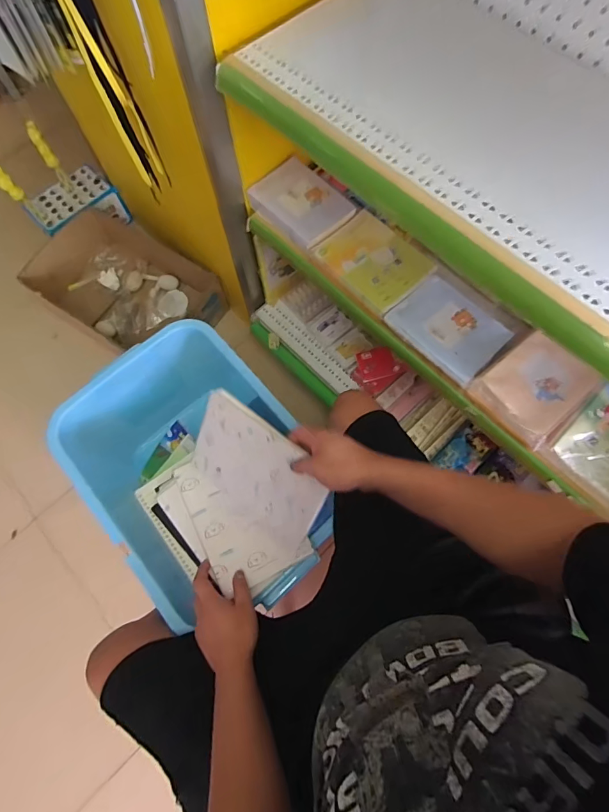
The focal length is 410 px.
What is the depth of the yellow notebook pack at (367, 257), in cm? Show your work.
Opposite edges: (338, 228), (409, 293)
Physical span ≈ 17.5 cm
Apparent span = √((409 - 338)² + (293 - 228)²) = 96 px
Depth = focal length × physical span / apparent span = 410 × 17.5 / 96 = 74.7 cm
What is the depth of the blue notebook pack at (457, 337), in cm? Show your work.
Opposite edges: (408, 295), (490, 363)
Physical span ≈ 18.0 cm
Apparent span = √((490 - 408)² + (363 - 295)²) = 107 px
Depth = focal length × physical span / apparent span = 410 × 18.0 / 107 = 69.0 cm
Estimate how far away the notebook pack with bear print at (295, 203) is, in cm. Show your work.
Opposite edges: (265, 176), (334, 231)
Physical span ≈ 16.8 cm
Apparent span = √((334 - 265)² + (231 - 176)²) = 88 px
Depth = focal length × physical span / apparent span = 410 × 16.8 / 88 = 78.3 cm
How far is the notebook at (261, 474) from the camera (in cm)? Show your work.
Opposite edges: (200, 430), (316, 518)
Physical span ≈ 20.4 cm
Apparent span = √((316 - 200)² + (518 - 430)²) = 146 px
Depth = focal length × physical span / apparent span = 410 × 20.4 / 146 = 57.3 cm
